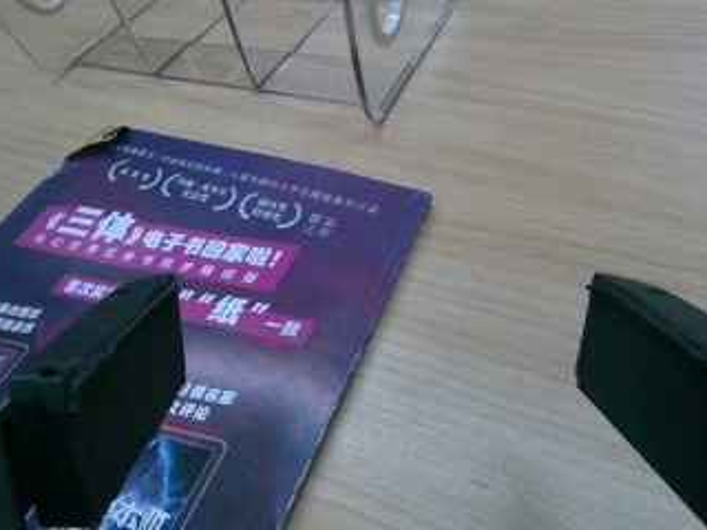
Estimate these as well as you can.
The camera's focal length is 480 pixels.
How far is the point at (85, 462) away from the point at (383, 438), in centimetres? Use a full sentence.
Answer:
The point at (85, 462) and the point at (383, 438) sit about 10.2 centimetres from each other.
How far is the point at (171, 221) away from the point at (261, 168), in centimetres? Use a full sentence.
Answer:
The point at (171, 221) and the point at (261, 168) sit about 4.6 centimetres from each other.
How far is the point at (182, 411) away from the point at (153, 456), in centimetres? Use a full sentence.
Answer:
The point at (182, 411) and the point at (153, 456) sit about 1.5 centimetres from each other.
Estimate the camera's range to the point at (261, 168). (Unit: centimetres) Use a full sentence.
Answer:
From where the picture was taken, the point at (261, 168) is about 21.7 centimetres away.
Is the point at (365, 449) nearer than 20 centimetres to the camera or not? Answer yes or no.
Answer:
Yes
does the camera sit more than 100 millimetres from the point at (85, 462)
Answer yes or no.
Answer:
No
